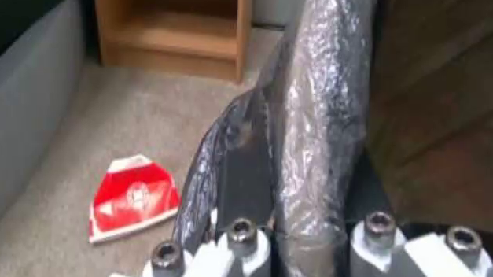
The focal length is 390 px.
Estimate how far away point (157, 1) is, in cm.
124.2
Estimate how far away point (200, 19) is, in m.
1.19
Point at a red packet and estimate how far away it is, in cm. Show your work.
Position in the image: (137, 195)
Endpoints: (91, 207), (172, 180)
Size in the image = sqrt((172 - 91)^2 + (207 - 180)^2) = 85 px
Physical size ≈ 14.5 cm
Depth = focal length * physical size / size in the image = 390 * 14.5 / 85 = 66.5 cm
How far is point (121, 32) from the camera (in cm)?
108.1
